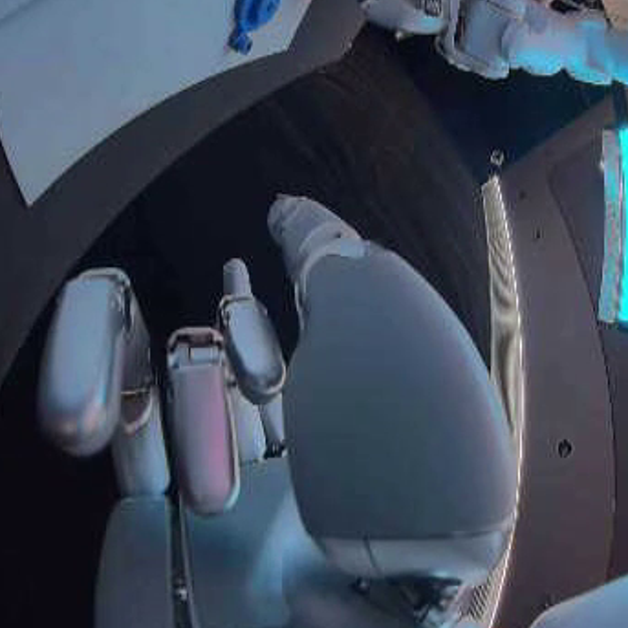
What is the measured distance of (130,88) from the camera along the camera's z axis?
131 millimetres

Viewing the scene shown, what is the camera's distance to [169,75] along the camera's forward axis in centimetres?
16.1

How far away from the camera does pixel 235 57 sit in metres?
0.23

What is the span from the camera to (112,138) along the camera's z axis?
152 mm

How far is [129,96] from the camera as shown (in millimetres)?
135

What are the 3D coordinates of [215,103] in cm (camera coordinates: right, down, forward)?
(-13.3, -23.1, 27.4)

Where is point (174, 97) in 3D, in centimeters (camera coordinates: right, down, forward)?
(-14.3, -18.0, 19.3)

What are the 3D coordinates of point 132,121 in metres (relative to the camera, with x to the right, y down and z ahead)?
(-0.166, -0.143, 0.163)

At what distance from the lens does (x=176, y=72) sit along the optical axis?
0.17 m

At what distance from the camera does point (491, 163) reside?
230.8cm

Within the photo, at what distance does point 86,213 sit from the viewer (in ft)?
0.57

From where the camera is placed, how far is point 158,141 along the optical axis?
22.1 centimetres
